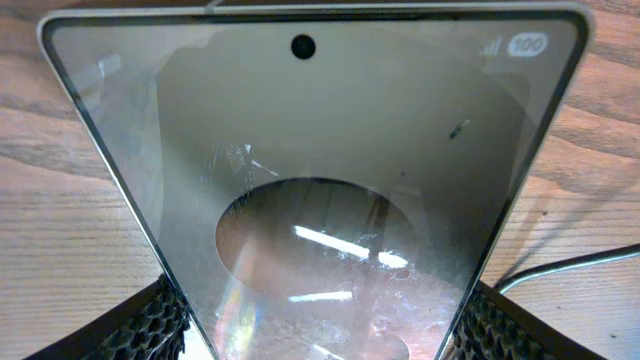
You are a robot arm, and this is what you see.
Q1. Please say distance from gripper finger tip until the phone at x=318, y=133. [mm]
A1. 51 mm

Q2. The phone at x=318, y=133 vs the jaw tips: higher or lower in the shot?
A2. higher

